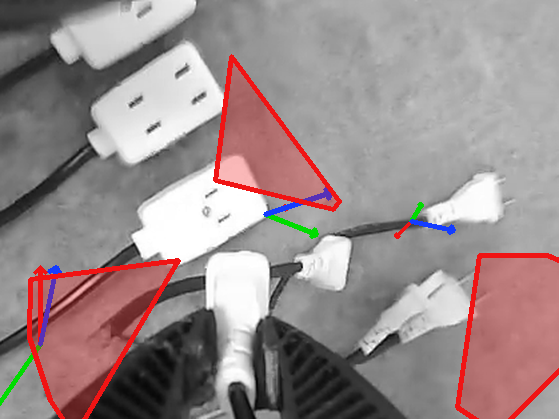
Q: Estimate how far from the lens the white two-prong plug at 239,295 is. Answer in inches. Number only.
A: 5.6
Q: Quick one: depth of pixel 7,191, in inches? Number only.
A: 9.7
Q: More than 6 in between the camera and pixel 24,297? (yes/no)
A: yes
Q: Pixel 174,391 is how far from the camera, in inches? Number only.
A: 4.1
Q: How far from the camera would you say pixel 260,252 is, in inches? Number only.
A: 10.9
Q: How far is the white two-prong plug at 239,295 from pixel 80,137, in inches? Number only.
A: 5.6
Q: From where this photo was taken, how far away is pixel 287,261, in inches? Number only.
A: 11.1
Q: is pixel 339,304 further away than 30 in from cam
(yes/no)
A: no
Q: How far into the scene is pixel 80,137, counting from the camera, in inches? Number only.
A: 9.9
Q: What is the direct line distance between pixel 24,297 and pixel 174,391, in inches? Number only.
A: 6.7
